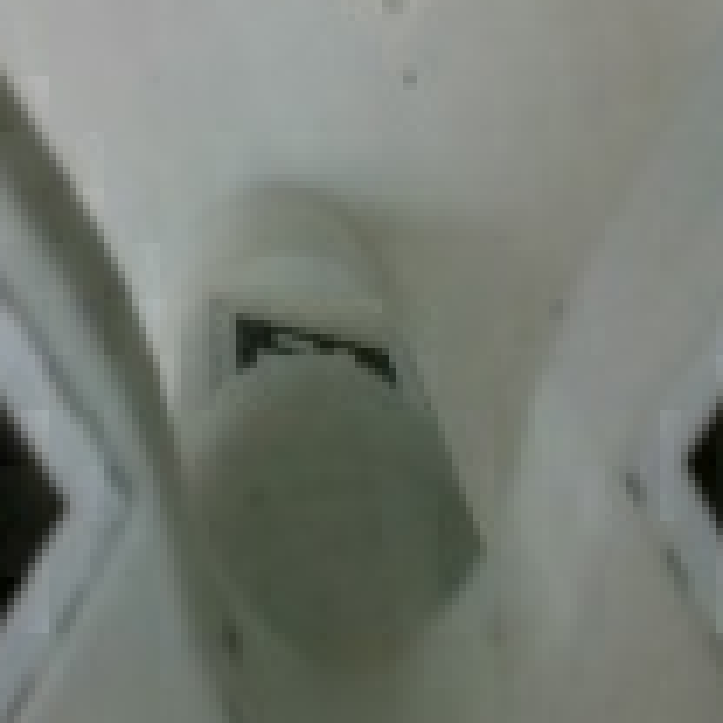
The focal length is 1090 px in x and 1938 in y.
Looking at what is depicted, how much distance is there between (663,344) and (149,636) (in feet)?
0.099

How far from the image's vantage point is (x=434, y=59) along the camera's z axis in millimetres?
156

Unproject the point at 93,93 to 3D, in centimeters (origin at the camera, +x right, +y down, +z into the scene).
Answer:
(-3.7, -2.1, 15.2)

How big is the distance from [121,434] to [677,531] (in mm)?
32

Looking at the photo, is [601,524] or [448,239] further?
[448,239]

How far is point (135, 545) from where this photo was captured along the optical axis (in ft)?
0.198

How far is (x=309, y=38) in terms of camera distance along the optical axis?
0.501 ft

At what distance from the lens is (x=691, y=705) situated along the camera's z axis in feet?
0.219

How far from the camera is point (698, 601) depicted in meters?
0.065

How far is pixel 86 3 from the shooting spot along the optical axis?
150mm

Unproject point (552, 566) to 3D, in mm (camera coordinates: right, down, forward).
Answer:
(11, 7, 67)

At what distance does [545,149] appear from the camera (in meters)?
0.162

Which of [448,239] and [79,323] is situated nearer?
[79,323]

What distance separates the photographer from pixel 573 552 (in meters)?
0.065

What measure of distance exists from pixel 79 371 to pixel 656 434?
32 millimetres

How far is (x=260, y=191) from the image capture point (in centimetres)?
15.6

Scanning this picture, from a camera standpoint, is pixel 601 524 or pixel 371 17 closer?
pixel 601 524

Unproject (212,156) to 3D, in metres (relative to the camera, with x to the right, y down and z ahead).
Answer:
(-0.021, -0.016, 0.155)

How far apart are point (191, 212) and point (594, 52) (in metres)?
0.061
